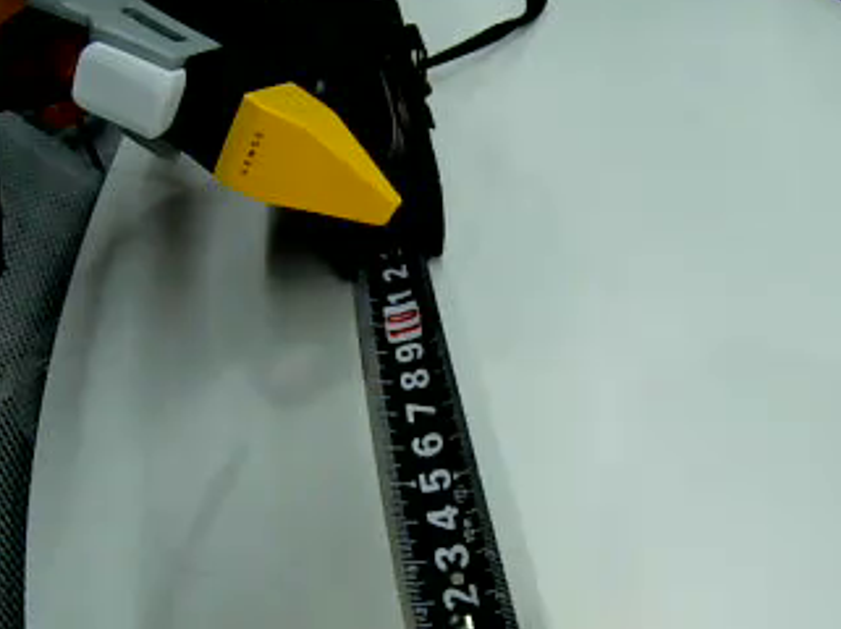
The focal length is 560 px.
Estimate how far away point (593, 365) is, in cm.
16.3
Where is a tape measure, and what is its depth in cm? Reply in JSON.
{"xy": [454, 585], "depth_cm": 11.3}
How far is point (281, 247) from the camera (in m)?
0.20
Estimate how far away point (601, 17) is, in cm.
26.5
